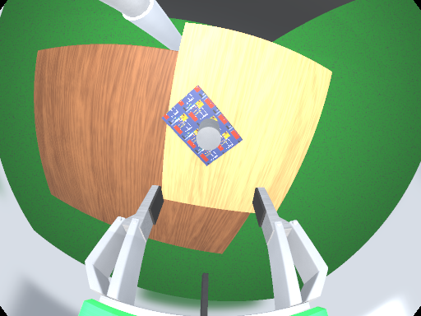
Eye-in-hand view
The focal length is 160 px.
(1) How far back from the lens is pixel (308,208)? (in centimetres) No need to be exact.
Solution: 147 cm
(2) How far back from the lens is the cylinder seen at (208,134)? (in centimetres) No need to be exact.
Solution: 32 cm
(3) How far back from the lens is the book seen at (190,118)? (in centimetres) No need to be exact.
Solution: 38 cm
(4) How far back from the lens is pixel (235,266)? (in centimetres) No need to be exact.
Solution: 201 cm
